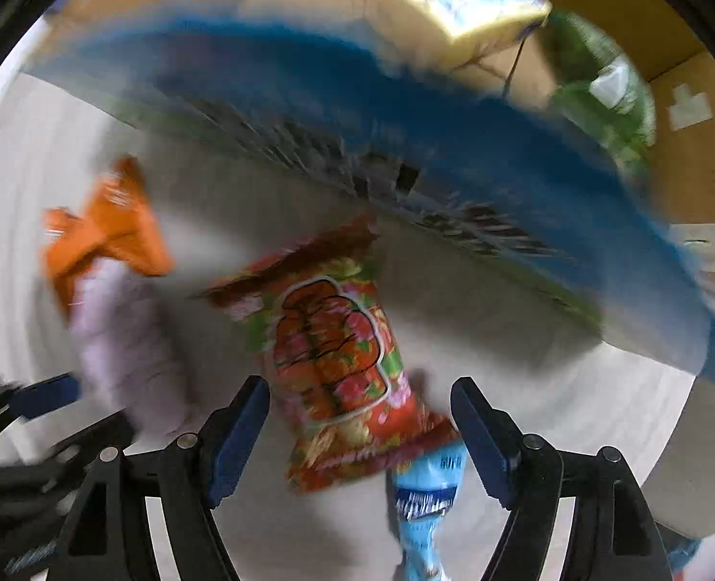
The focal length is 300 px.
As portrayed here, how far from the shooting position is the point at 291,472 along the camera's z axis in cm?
11.2

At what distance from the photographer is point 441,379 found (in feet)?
0.381

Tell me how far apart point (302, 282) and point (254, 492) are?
0.109 metres

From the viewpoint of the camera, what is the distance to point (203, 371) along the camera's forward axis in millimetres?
118

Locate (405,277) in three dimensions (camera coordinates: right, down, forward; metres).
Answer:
(0.019, -0.005, 0.116)

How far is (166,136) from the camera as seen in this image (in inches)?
4.57

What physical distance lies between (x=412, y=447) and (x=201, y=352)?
0.100 metres

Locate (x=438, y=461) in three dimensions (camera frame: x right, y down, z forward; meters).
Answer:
(0.036, 0.076, 0.113)

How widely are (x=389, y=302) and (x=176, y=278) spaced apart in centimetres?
9.5

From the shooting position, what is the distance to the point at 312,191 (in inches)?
4.57

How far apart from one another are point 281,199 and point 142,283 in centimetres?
8.3

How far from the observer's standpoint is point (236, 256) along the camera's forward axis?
117 millimetres

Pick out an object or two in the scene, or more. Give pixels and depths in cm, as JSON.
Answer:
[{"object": "red snack packet", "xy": [335, 356], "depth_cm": 11.2}]

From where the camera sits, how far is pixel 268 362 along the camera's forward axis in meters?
0.114

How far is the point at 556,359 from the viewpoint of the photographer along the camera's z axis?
113mm
